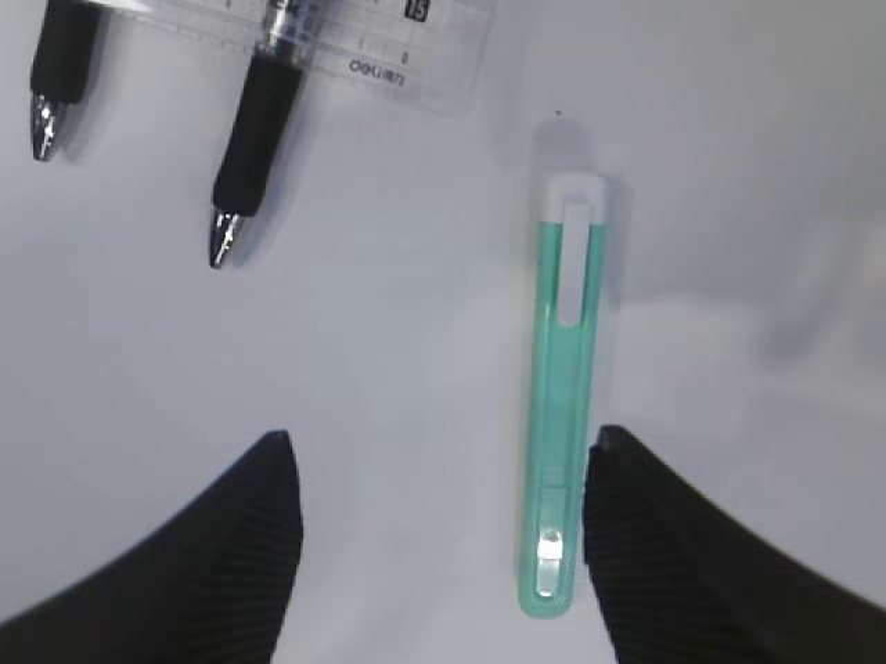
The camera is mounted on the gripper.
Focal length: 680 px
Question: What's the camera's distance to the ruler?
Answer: 16.0 cm

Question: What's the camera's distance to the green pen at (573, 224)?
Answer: 16.0 cm

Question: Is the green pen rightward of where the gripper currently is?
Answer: Yes

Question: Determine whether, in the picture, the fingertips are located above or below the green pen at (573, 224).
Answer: Below

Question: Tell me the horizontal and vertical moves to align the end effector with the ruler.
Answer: 0.4 cm left, then 6.2 cm up

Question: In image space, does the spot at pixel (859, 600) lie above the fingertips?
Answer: No

